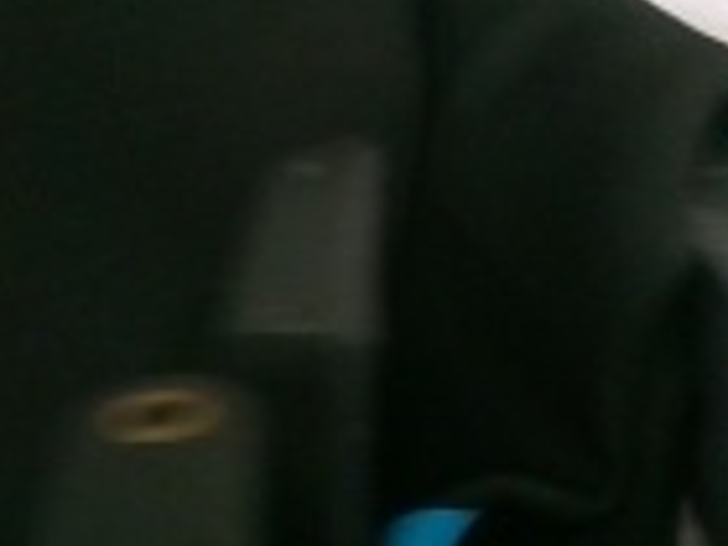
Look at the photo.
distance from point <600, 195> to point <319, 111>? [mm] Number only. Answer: 34
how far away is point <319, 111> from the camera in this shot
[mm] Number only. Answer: 111
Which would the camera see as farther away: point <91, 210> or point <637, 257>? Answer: point <91, 210>
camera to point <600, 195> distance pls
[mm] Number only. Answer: 89
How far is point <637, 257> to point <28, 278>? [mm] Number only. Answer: 59
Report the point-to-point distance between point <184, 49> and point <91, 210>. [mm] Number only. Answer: 20
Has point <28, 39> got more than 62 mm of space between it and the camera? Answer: yes
